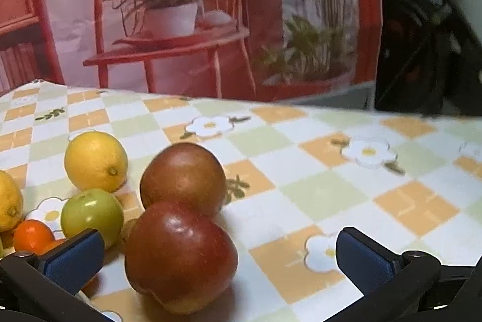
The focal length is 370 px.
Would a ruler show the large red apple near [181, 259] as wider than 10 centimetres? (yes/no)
No.
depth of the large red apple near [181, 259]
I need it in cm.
17.4 centimetres.
